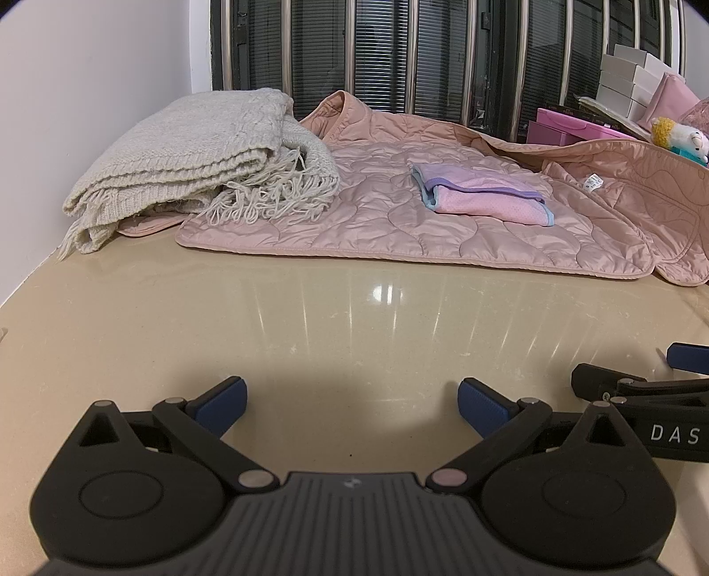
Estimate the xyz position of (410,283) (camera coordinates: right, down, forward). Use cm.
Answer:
(4.1, -1.2, 23.3)

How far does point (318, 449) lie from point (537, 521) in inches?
4.15

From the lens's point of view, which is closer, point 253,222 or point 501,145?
point 253,222

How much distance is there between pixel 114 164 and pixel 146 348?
0.826ft

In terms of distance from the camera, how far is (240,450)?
5.11 inches

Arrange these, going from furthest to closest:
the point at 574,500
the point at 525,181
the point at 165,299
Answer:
1. the point at 525,181
2. the point at 165,299
3. the point at 574,500

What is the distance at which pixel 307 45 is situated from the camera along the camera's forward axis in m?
0.548

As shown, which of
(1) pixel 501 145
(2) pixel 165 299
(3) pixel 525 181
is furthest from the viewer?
(1) pixel 501 145

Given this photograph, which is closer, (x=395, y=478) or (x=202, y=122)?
(x=395, y=478)

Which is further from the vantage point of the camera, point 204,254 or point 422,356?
point 204,254

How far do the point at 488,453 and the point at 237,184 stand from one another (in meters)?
0.304

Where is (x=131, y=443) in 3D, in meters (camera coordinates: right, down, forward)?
(-0.053, 0.035, 0.062)

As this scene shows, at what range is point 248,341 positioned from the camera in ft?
0.610

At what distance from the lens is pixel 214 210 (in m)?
0.296

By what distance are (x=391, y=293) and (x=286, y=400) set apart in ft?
0.346

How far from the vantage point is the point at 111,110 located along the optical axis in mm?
364

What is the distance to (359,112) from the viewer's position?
0.596 meters

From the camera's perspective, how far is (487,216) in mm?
318

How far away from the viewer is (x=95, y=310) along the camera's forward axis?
205mm

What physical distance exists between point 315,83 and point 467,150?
0.352 m

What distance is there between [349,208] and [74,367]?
10.79 inches

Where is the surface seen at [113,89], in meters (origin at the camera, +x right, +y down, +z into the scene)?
(-0.388, -0.345, 0.349)

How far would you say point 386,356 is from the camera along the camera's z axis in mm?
178
